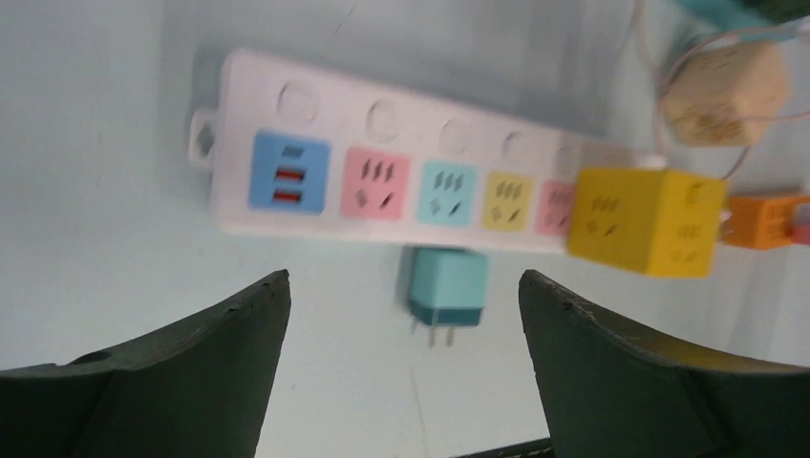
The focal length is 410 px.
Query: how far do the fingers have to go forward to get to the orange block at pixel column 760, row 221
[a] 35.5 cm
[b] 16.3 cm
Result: [b] 16.3 cm
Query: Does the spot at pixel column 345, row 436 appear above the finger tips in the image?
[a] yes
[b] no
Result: [b] no
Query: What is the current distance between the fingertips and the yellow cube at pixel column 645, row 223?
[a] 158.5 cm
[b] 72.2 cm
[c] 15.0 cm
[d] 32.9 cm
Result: [c] 15.0 cm
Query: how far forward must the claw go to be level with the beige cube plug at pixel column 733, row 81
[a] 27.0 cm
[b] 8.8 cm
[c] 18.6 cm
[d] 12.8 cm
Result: [c] 18.6 cm
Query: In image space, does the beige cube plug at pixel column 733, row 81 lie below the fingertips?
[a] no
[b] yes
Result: [a] no
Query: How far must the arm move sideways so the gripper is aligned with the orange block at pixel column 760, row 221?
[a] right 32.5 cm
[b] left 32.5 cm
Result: [a] right 32.5 cm
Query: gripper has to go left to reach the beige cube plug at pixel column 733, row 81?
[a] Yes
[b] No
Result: [b] No
